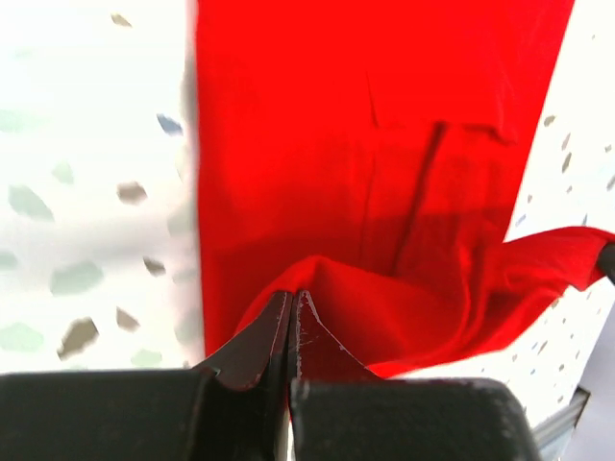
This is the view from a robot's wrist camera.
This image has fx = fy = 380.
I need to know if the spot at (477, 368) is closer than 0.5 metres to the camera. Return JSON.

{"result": true}

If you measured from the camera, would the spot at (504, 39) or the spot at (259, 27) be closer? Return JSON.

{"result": "spot at (259, 27)"}

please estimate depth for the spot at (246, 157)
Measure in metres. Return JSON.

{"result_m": 0.167}

